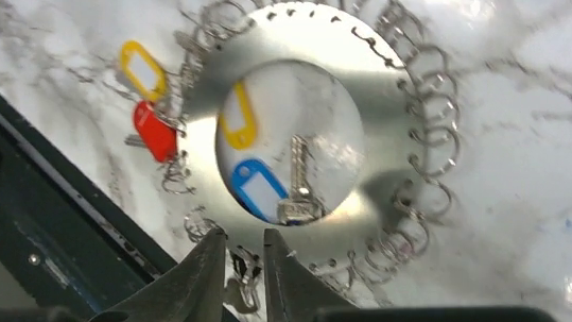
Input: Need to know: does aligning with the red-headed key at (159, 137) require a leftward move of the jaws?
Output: Yes
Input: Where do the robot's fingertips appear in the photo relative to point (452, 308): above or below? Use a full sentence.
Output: In the photo, the robot's fingertips are above point (452, 308).
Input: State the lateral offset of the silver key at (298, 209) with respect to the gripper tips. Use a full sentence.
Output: The left-right offset of the silver key at (298, 209) with respect to the end effector is 27 millimetres right.
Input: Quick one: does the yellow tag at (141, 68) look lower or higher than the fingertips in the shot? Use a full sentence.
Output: In the shot, the yellow tag at (141, 68) appears higher than the fingertips.
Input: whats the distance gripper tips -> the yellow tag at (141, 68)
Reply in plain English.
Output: Distance from the fingertips to the yellow tag at (141, 68): 172 millimetres.
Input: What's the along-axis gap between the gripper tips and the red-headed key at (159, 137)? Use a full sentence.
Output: In the gripper's forward direction, the gap from the tips to the red-headed key at (159, 137) measures 118 millimetres.
